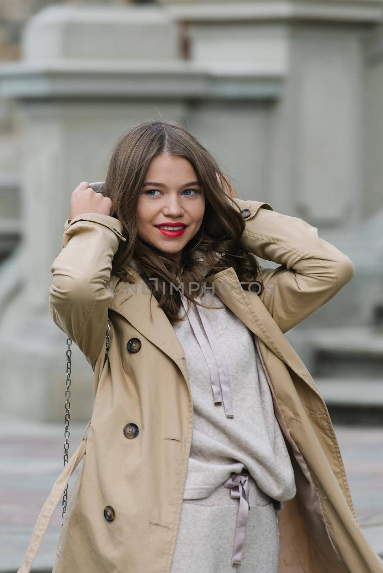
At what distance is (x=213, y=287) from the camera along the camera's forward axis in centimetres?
558

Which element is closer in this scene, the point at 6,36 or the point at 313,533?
the point at 313,533

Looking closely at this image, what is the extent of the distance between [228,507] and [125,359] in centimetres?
51

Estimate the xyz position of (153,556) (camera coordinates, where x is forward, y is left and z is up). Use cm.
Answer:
(489, 10, -71)

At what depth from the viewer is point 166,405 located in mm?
5098

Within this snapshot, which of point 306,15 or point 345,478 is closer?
point 345,478

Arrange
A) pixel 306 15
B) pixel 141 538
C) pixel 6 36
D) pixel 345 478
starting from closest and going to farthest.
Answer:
pixel 141 538, pixel 345 478, pixel 306 15, pixel 6 36

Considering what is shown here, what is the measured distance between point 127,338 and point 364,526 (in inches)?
154

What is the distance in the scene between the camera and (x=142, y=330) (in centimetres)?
520

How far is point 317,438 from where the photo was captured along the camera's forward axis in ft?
18.3

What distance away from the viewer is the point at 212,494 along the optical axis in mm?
5082

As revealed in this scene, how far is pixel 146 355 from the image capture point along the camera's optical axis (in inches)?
203

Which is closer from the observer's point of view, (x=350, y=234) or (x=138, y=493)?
(x=138, y=493)

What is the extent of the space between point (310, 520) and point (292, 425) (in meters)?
0.43

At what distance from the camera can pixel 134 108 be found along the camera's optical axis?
14.1 m

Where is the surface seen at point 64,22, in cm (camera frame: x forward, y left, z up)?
(1381, 94, 196)

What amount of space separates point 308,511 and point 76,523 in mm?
894

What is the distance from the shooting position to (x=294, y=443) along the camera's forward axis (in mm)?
5484

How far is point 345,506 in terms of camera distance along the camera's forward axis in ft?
18.1

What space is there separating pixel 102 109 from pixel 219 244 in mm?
8369

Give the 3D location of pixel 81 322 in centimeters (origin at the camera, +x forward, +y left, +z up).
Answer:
(502, 30, -10)

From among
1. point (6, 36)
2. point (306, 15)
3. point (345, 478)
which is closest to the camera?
point (345, 478)

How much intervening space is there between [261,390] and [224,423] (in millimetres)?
407
